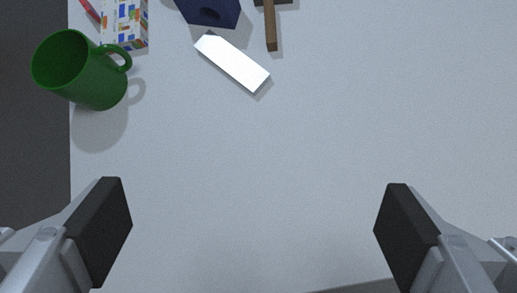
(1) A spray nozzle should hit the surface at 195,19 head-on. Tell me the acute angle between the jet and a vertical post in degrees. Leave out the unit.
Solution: 90
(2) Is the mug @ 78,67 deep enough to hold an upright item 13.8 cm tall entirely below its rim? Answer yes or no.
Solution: No
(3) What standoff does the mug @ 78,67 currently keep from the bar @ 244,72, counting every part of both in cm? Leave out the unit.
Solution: 8.7
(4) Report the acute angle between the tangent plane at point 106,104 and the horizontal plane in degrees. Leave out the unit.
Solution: 86
